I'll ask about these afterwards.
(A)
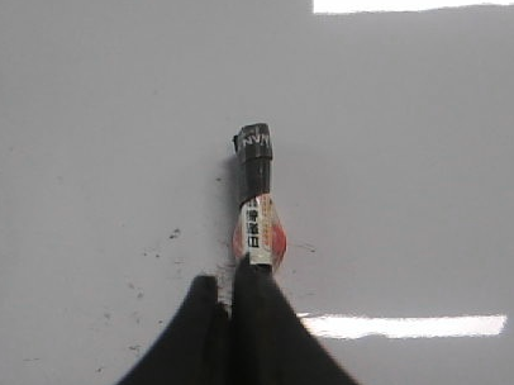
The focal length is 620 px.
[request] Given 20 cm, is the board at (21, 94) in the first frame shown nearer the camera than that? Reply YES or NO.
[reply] NO
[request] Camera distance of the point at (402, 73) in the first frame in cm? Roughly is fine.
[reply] ~38 cm
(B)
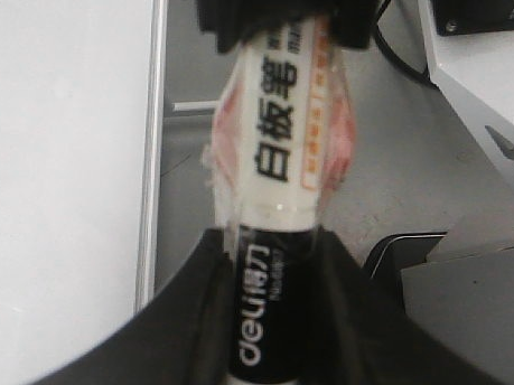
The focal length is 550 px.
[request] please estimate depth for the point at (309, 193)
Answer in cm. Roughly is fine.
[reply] ~10 cm
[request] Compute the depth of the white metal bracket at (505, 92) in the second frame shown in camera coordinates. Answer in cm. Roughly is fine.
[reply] ~41 cm
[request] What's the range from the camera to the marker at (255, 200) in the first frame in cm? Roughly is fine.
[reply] ~28 cm
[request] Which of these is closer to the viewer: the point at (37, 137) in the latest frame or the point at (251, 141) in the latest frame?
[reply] the point at (251, 141) in the latest frame
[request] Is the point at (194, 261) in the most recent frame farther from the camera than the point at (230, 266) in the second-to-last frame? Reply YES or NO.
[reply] NO
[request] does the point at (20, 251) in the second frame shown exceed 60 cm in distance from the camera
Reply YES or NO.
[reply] NO
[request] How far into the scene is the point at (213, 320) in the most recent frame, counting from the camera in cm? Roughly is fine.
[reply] ~9 cm
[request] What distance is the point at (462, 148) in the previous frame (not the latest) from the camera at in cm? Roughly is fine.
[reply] ~37 cm
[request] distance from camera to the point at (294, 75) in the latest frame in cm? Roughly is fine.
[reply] ~10 cm
